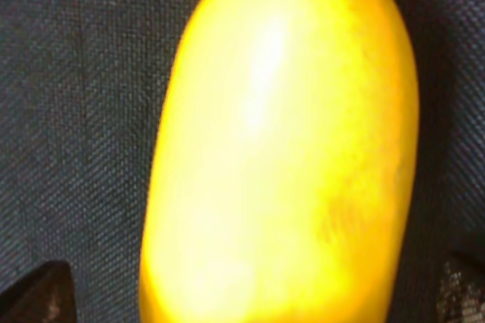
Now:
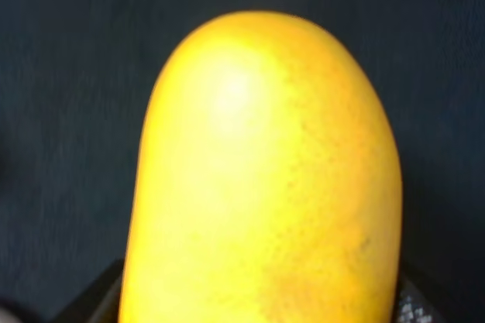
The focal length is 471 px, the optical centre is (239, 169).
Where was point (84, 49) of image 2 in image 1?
[110, 232]
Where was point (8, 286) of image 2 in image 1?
out of view
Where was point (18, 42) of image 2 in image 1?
[5, 244]
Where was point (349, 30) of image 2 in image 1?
out of view
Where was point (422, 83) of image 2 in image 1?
out of view
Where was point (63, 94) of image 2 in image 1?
[99, 307]
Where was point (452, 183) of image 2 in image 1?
out of view
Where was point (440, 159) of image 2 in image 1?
out of view
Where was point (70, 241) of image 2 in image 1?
out of view
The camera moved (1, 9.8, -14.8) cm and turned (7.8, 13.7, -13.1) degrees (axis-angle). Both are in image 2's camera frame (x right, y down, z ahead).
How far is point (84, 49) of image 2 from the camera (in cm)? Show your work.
In image 1: (110, 232)
Lens distortion: small
Corrected for the turn = (110, 232) rotated by (-7.8, -13.7, 13.1) degrees = (-48, 260)
Disparity in y = 260 − 49 = 211 px
Pixels from centre = 260 − 169 = 91 px
Depth = (focal length × move down − pixels from centre × move ahead) ÷ disparity = (471 × 9.8 − 91 × (-14.8)) ÷ 211 = (4615.8 − (-1346.8)) ÷ 211 = 5962.6 ÷ 211 = 28.3 cm
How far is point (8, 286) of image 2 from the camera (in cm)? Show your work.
In image 1: out of view, so can't triangulate
Estimated depth ≈ 30.9 cm
